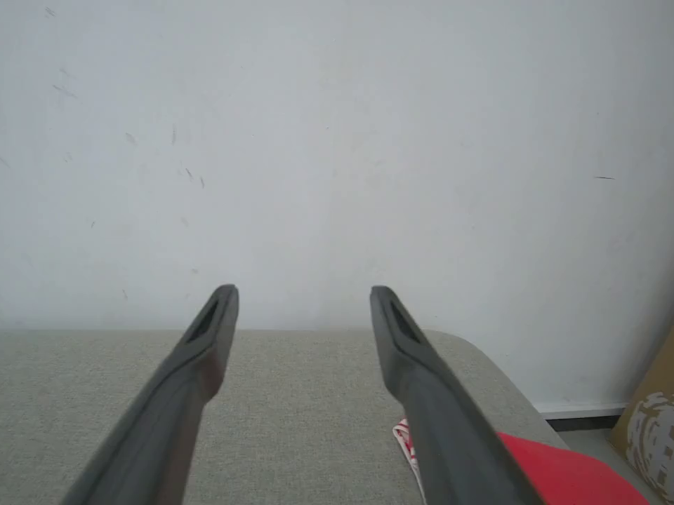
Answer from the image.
the point at column 589, row 183 depth:
60.0 centimetres
nearest to cam (the point at column 584, row 395|the point at column 529, row 60):
The point at column 529, row 60
distance from camera to the point at column 290, row 121:
49.6 centimetres
the point at column 68, row 37 camera range:
41.4 centimetres
